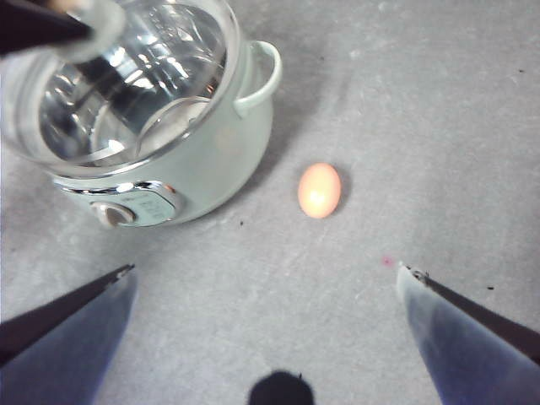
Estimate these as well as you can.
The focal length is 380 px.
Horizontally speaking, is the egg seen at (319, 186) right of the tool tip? Yes
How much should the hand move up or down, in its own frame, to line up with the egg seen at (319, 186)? 1.9 inches down
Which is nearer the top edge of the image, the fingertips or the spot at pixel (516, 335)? The fingertips
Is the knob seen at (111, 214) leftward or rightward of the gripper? Left
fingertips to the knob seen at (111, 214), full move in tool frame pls 6.0 inches left / 2.6 inches down / 8.2 inches forward
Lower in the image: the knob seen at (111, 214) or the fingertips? The fingertips
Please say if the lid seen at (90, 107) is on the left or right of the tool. Left
